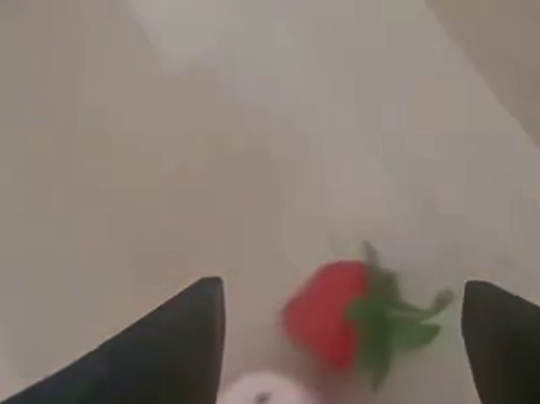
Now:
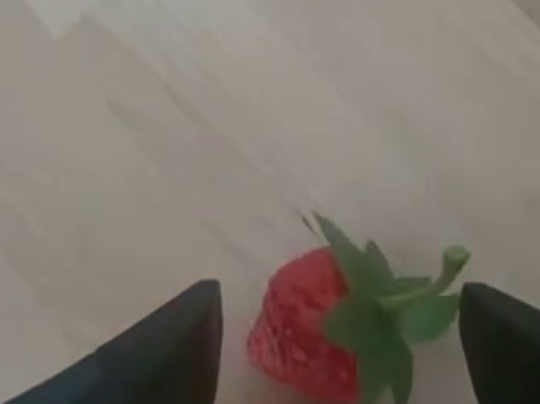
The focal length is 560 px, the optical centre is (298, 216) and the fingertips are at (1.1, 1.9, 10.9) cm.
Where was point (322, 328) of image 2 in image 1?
[340, 313]
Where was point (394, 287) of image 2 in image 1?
[397, 304]
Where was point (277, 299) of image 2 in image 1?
[312, 289]
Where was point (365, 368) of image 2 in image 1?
[364, 352]
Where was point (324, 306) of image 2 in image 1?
[344, 298]
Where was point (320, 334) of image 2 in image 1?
[339, 317]
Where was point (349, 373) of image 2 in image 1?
[352, 351]
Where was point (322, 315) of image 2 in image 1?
[342, 304]
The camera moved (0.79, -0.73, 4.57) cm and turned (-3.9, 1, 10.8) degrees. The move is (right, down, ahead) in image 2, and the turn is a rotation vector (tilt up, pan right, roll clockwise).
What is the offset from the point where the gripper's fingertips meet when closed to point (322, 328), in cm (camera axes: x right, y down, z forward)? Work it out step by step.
Match in image 1: (340, 313)
Lens distortion: small
Corrected for the turn = (340, 313) rotated by (3.9, -1, -10.8) degrees = (344, 266)
Disparity in y = 266 − 328 = -62 px
Pixels from centre = 266 − 216 = 50 px
Depth = (focal length × move down − pixels from centre × move ahead) ÷ disparity = (560 × (-0.73) − 50 × 4.57) ÷ (-62) = (-408.8 − 228.5) ÷ (-62) = -637.3 ÷ (-62) = 10.3 cm
Right of the camera = (x − centre x) × depth ÷ focal length = (322 − 298) × 10.3 ÷ 560 = 0.4 cm
Down from the camera = (y − centre y) × depth ÷ focal length = (328 − 216) × 10.3 ÷ 560 = 2.1 cm
Offset = (right, down, depth) − fingertips = (0.4, 2.1, 10.3) − (1.1, 1.9, 10.9) = (-0.7, 0.2, -0.6) cm
Would the fingertips close on that exact spot? yes
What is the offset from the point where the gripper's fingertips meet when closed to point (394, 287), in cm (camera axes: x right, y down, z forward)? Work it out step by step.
Match in image 1: (397, 304)
Lens distortion: small
Corrected for the turn = (397, 304) rotated by (3.9, -1, -10.8) degrees = (397, 246)
Disparity in y = 246 − 287 = -41 px
Pixels from centre = 246 − 216 = 30 px
Depth = (focal length × move down − pixels from centre × move ahead) ÷ disparity = (560 × (-0.73) − 30 × 4.57) ÷ (-41) = (-408.8 − 137.1) ÷ (-41) = -545.9 ÷ (-41) = 13.3 cm
Right of the camera = (x − centre x) × depth ÷ focal length = (394 − 298) × 13.3 ÷ 560 = 2.3 cm
Down from the camera = (y − centre y) × depth ÷ focal length = (287 − 216) × 13.3 ÷ 560 = 1.7 cm
Offset = (right, down, depth) − fingertips = (2.3, 1.7, 13.3) − (1.1, 1.9, 10.9) = (1.2, -0.2, 2.4) cm
Would the fingertips close on that exact spot? no
